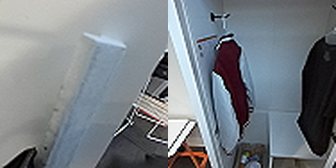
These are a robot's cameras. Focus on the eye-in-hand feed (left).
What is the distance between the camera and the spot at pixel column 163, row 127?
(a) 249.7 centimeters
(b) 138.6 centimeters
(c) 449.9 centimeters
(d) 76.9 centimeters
a
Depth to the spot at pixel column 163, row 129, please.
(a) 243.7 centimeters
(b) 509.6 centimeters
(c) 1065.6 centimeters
a
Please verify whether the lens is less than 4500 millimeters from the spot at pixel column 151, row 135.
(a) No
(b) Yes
b
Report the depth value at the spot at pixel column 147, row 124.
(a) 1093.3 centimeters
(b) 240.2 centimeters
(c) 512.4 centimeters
b
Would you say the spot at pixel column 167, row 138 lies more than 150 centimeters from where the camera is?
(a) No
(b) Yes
b
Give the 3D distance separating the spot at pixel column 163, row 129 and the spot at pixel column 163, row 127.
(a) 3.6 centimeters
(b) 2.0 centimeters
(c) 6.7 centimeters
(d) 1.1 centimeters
c
